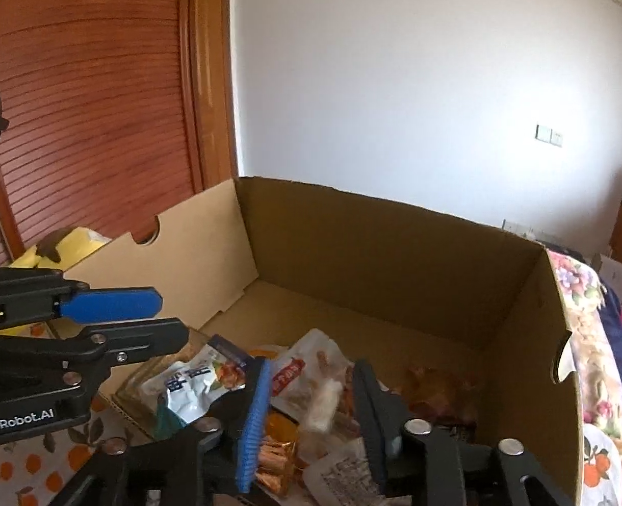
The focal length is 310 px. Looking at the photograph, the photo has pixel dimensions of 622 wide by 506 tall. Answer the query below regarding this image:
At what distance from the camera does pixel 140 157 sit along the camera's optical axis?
32.55 inches

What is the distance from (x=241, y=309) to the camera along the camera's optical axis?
1.062 ft

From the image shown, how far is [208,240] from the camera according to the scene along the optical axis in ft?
0.966

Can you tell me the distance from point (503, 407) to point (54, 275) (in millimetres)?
291

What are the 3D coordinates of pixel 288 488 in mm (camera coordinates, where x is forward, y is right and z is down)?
(149, -14, 140)

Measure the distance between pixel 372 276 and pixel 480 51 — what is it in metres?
1.672

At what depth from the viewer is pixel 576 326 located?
615mm

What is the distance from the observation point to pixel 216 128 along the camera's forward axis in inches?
72.43

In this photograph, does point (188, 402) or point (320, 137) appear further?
point (320, 137)

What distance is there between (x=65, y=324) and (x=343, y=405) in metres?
0.207

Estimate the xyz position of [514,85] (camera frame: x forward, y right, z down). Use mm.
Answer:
(1234, 1060, -918)

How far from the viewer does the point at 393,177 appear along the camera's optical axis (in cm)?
178.7

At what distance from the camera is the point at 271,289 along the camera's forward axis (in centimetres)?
35.3

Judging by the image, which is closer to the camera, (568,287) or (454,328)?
(454,328)

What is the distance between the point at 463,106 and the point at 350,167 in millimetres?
785

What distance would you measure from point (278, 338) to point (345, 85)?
5.672 ft

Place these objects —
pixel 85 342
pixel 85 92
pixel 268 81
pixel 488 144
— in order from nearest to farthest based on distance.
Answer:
pixel 85 342 < pixel 85 92 < pixel 488 144 < pixel 268 81

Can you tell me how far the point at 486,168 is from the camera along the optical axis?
1.517 m

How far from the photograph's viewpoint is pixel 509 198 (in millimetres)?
1524

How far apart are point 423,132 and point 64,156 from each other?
5.407 feet

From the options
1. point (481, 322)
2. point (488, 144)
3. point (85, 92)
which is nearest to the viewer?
point (481, 322)

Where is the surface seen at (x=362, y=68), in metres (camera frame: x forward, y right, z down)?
(1.546, 0.285, -1.052)

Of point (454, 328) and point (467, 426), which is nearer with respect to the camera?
point (467, 426)
